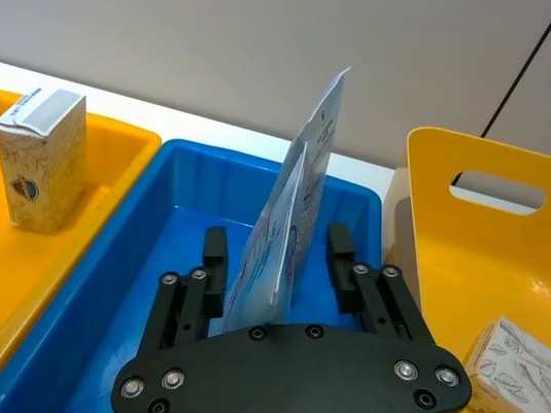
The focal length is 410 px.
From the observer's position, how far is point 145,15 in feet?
1.408

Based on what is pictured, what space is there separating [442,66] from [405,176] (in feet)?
0.635

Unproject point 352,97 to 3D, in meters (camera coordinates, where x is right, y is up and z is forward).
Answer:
(0.087, 0.123, 0.453)

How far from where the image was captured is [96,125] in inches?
12.08

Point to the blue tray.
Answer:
(140, 289)

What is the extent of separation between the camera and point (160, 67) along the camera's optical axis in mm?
468

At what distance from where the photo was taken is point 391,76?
16.93 inches

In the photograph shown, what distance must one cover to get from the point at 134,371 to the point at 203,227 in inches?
9.47

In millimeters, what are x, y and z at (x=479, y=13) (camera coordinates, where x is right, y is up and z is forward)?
(191, 181, 376)

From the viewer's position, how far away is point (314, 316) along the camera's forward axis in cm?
30.4

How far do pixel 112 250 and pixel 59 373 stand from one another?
69 mm

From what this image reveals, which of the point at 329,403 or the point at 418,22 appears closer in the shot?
the point at 329,403

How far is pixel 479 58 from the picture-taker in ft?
1.321

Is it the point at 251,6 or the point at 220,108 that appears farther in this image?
the point at 220,108

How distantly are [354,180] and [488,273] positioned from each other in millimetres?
163

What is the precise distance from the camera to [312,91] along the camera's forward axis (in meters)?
0.457

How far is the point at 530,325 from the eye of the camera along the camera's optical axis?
34.7 centimetres

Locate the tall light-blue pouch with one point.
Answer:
[294, 211]

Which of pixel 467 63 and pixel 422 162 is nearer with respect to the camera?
pixel 422 162
